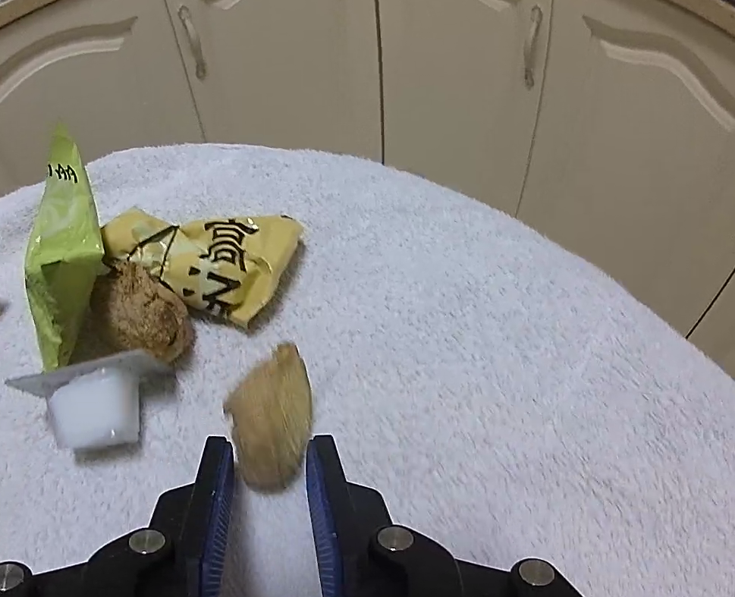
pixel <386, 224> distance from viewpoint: 18.3 centimeters
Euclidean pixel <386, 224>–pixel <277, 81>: 75.3 centimeters
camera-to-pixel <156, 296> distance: 13.1 centimeters
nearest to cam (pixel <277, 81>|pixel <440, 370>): Pixel <440, 370>
